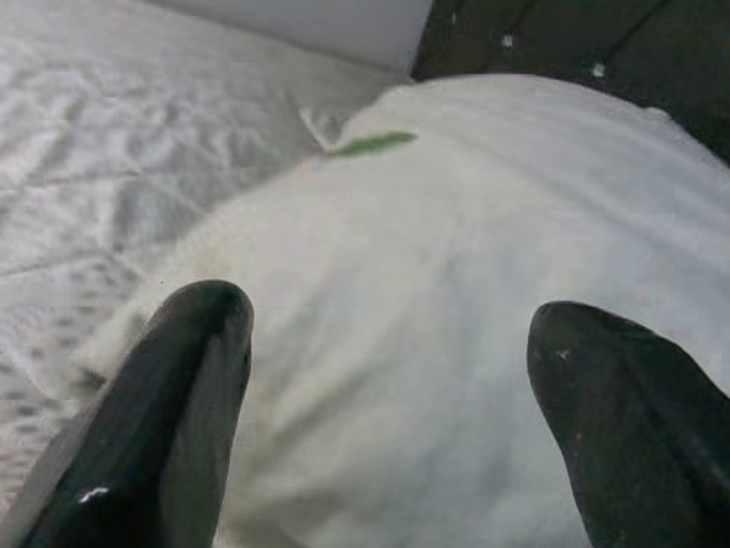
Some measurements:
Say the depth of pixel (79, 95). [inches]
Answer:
24.3 inches
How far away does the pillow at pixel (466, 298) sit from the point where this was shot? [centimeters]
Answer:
20.3 centimeters
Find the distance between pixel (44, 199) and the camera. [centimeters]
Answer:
41.1 centimeters
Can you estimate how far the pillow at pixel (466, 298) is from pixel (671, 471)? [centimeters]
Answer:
14.0 centimeters
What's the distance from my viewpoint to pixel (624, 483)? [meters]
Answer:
0.073 meters
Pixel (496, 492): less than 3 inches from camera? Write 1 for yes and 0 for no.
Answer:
0
